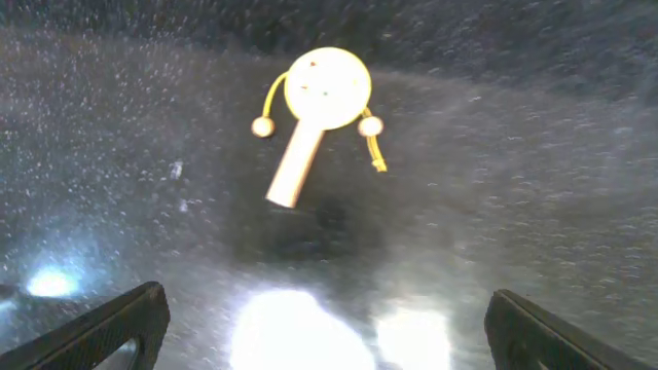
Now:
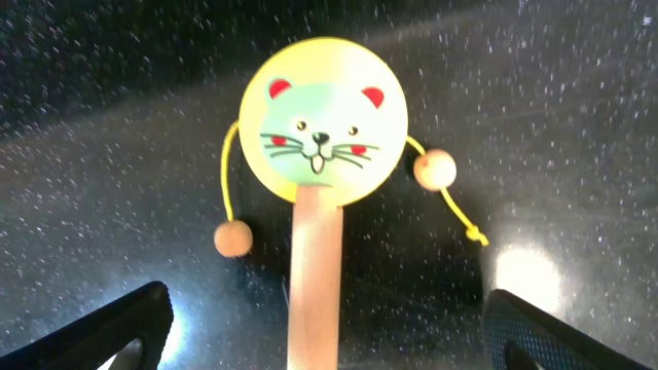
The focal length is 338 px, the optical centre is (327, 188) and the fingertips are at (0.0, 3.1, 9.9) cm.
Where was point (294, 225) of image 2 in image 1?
[295, 131]
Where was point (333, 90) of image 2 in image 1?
[339, 72]
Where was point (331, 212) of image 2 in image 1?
[318, 130]
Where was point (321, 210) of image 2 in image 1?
[313, 128]
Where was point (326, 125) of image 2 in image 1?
[328, 88]
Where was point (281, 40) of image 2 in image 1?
[319, 45]
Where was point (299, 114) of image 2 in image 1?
[317, 79]
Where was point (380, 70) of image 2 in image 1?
[362, 72]
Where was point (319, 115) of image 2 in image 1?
[326, 82]
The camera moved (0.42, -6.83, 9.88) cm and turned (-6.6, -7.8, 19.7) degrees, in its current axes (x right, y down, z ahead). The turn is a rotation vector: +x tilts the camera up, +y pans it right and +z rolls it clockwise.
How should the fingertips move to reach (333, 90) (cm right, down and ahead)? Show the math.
Same point in image 1: (339, 72)
Lens distortion: small
With the camera's turn undone = (339, 72) rotated by (6.6, 7.8, -19.7) degrees = (337, 21)
Parallax in y = 21 - 90 = -69 px
Pixels from centre = 21 - 188 = -167 px
Depth = (focal length · move down - pixels from centre · move ahead) / parallax = (338 · (-6.83) - (-167) · 9.88) / (-69) = (-2308.54 - (-1649.96)) / (-69) = -658.58 / (-69) = 9.5 cm
Right of the camera = (x - centre x) · depth / focal length = (333 - 327) · 9.5 / 338 = 0.2 cm
Down from the camera = (y - centre y) · depth / focal length = (90 - 188) · 9.5 / 338 = -2.8 cm
Offset = (right, down, depth) - fingertips = (0.2, -2.8, 9.5) - (0.0, 3.1, 9.9) = (0.2, -5.9, -0.4) cm
Would closing now pinch that exact spot? no
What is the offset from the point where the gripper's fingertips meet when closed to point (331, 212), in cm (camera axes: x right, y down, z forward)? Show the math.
Same point in image 1: (318, 130)
Lens distortion: small
With the camera's turn undone = (318, 130) rotated by (6.6, 7.8, -19.7) degrees = (337, 88)
Parallax in y = 88 - 212 = -124 px
Pixels from centre = 88 - 188 = -100 px
Depth = (focal length · move down - pixels from centre · move ahead) / parallax = (338 · (-6.83) - (-100) · 9.88) / (-124) = (-2308.54 - (-988)) / (-124) = -1320.54 / (-124) = 10.6 cm
Right of the camera = (x - centre x) · depth / focal length = (331 - 327) · 10.6 / 338 = 0.1 cm
Down from the camera = (y - centre y) · depth / focal length = (212 - 188) · 10.6 / 338 = 0.8 cm
Offset = (right, down, depth) - fingertips = (0.1, 0.8, 10.6) - (0.0, 3.1, 9.9) = (0.1, -2.3, 0.7) cm
Would closing now pinch that exact spot? no
